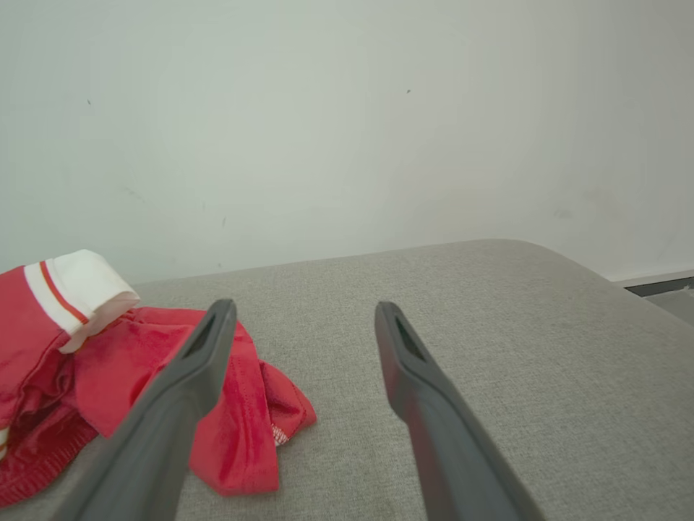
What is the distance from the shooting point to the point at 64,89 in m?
0.56

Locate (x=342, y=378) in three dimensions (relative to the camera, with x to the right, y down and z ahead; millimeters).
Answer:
(-4, 84, 250)

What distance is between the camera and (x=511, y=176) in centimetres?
75.2

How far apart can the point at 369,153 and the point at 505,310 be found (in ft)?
1.46

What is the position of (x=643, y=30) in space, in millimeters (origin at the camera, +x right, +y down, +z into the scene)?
(529, -411, 687)

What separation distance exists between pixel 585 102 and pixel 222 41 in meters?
0.67

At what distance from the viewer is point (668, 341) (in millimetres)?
288

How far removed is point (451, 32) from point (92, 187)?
69.2cm

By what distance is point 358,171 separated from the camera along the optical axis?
2.284 feet

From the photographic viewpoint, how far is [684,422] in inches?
8.47

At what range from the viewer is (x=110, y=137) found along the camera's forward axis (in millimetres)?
598

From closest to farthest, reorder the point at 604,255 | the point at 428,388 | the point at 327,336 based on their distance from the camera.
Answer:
the point at 428,388 → the point at 327,336 → the point at 604,255

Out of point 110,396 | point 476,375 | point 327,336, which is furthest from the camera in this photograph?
point 327,336

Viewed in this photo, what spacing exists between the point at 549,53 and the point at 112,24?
0.74 meters

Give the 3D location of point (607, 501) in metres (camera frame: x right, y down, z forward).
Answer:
(0.129, 0.119, 0.174)

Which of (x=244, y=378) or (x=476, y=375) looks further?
(x=476, y=375)

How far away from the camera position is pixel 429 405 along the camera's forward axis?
7.3cm

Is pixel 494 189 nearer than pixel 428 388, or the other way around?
pixel 428 388

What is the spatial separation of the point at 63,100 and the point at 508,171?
0.82 meters

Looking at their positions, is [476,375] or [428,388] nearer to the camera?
[428,388]

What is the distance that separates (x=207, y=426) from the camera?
0.17 m

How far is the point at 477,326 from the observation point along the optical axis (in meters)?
0.30

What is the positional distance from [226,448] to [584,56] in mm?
845
